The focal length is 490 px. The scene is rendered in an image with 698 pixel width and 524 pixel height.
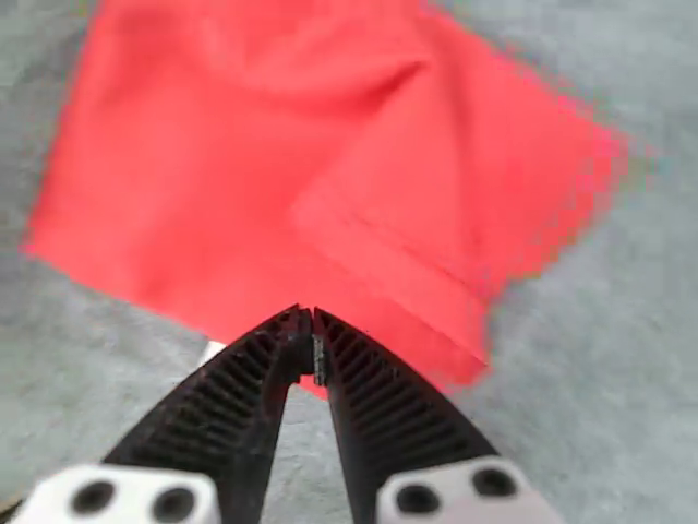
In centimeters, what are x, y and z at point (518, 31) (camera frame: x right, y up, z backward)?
(5.9, 7.6, -16.8)

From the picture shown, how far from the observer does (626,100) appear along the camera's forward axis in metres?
0.177

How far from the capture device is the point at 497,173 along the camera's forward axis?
18.5cm

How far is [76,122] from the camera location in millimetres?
178

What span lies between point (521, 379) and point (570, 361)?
22 millimetres

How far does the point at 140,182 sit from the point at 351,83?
8.7 cm

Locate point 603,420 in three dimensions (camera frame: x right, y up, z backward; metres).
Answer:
(0.122, -0.077, -0.233)

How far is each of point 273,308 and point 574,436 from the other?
155mm

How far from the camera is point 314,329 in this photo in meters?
0.129

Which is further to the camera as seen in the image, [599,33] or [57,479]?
[599,33]

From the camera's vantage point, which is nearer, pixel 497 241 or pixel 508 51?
pixel 508 51

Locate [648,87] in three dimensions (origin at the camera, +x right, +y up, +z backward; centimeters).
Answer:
(10.8, 5.9, -17.5)

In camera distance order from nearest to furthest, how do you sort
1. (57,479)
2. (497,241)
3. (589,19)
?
(57,479) < (589,19) < (497,241)

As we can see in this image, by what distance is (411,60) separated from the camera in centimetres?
16.9

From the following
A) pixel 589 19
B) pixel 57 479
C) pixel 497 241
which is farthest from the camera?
pixel 497 241

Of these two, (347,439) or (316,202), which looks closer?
(347,439)

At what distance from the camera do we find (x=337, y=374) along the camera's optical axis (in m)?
0.107

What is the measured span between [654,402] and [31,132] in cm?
28.4

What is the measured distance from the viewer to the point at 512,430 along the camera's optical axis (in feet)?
0.767

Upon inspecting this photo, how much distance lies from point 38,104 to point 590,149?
0.198 metres

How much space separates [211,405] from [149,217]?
0.388 ft

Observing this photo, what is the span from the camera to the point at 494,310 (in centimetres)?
20.9

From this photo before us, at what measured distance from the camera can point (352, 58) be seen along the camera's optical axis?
169 mm
